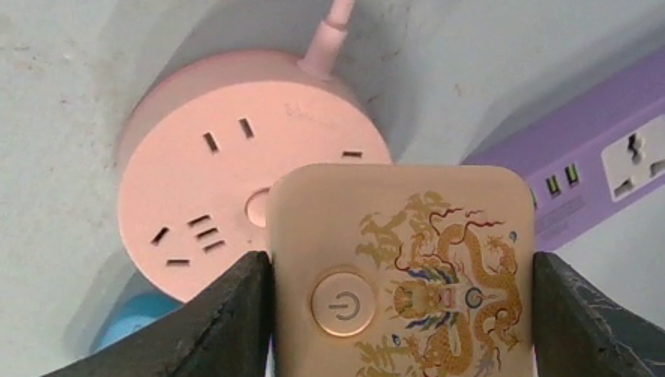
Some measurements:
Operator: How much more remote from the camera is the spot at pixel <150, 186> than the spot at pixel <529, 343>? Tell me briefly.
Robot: by 92 mm
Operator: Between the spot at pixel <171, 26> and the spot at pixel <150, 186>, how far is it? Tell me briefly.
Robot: Looks like 55 mm.
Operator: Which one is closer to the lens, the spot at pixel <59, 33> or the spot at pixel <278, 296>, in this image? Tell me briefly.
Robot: The spot at pixel <278, 296> is nearer the lens.
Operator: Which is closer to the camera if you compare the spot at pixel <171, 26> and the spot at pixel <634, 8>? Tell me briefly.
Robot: Pretty sure it's the spot at pixel <171, 26>.
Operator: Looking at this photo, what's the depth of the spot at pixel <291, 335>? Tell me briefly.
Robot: 130 mm or so.
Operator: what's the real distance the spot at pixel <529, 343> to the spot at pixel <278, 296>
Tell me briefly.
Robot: Just about 54 mm.
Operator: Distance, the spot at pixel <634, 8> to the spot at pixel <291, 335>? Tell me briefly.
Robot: About 226 mm apart.
